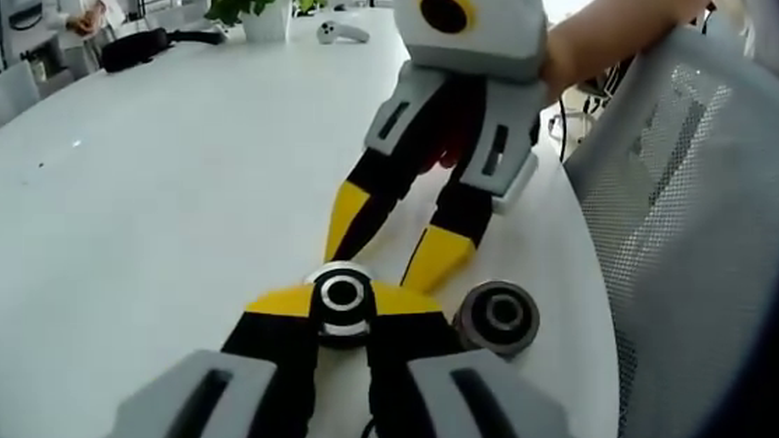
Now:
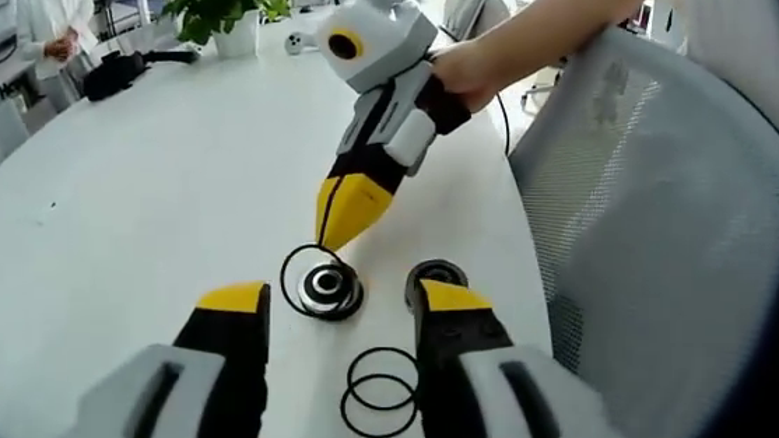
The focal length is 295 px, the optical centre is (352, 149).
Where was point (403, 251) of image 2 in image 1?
hidden
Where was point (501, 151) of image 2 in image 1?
[556, 160]
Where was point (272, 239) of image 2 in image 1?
[279, 236]
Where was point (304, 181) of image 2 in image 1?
[328, 169]
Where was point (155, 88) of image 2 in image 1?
[177, 65]
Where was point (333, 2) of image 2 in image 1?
[369, 4]
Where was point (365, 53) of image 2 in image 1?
moved
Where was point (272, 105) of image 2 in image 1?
[298, 88]
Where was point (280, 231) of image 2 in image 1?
[292, 227]
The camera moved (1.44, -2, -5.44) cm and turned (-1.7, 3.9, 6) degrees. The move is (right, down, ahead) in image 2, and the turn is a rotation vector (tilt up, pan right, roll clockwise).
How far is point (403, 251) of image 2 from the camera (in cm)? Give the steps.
Same point in image 1: hidden, so can't triangulate
Estimated depth ≈ 21.8 cm
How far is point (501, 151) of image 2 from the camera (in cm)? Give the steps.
Same point in image 1: (556, 160)
Lens distortion: too large to triangulate
Estimated depth ≈ 31.9 cm
